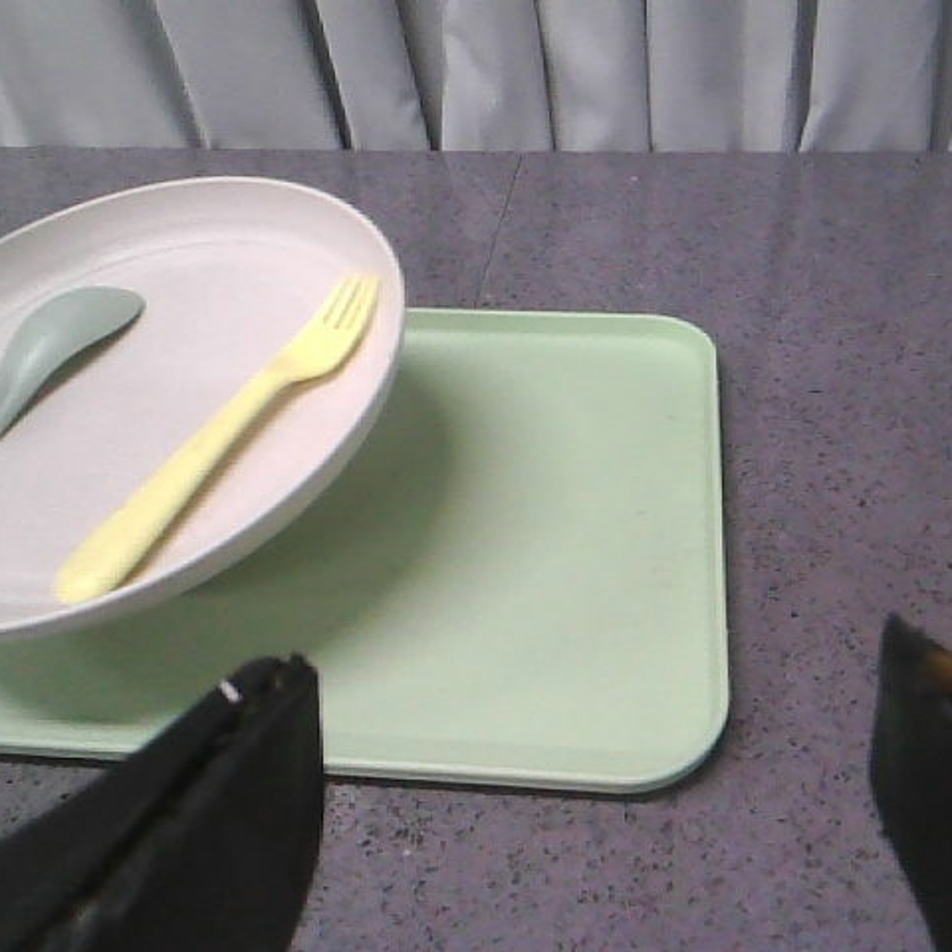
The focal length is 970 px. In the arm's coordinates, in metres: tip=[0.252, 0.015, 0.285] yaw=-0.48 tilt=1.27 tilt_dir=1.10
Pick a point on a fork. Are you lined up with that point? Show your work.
Fork: at (223, 443)
Going straight down, the gripper lands: below the picture
Error right in the picture ≈ -0.146 m
Error up in the picture ≈ 0.230 m
Picture right, in the arm's axes = (cos(yaw), sin(yaw)) = (cos(-0.48), sin(-0.48)) = (0.887, -0.462)
Picture up, in the arm's axes = (-sin(yaw), cos(yaw)) = (0.462, 0.887)
Move = error right · picture right + error up · picture up = -0.146 · (0.887, -0.462) + 0.230 · (0.462, 0.887) = (-0.023, 0.271) m
Target = tip + move = (0.252, 0.015) + (-0.023, 0.271) = (0.229, 0.286) m
Distance to move = √((-0.023)² + 0.271²) = 0.272 m
Lined up (within 0.02 m)? 0.272 ≥ 0.02, so no
